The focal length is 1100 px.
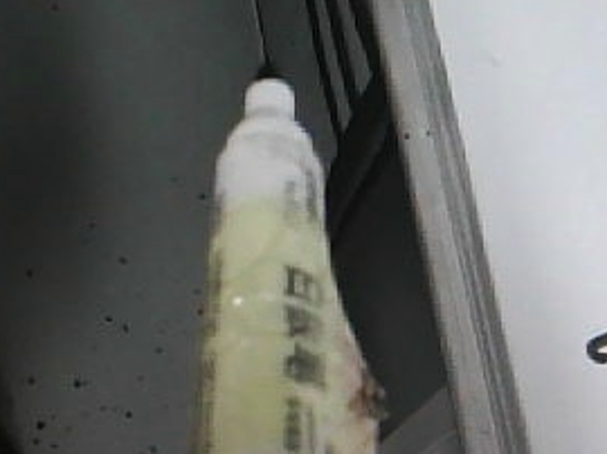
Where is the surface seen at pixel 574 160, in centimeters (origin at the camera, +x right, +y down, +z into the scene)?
(7.4, -1.8, 30.6)

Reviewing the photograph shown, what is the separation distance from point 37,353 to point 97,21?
0.417 metres

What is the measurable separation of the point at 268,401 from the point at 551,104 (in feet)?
0.709

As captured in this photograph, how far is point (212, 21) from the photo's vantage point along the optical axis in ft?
4.400

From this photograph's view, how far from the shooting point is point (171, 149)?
127.5cm

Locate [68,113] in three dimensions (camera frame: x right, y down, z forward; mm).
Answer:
(-274, -132, 1279)

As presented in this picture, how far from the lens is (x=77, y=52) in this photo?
1.310 metres

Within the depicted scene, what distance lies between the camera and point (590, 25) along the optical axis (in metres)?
0.310

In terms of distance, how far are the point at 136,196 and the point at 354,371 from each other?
3.718 ft

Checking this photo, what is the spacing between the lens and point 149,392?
1162 millimetres

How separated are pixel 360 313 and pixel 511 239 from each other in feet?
1.004

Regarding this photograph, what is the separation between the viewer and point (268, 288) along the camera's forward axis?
13.0 centimetres

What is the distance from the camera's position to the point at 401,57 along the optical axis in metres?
0.349

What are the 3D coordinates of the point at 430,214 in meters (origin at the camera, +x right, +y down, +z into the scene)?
(0.038, -0.004, 0.331)

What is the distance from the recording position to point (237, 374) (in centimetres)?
12.1

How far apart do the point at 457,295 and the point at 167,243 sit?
93.0 centimetres

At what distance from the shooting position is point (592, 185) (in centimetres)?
30.1
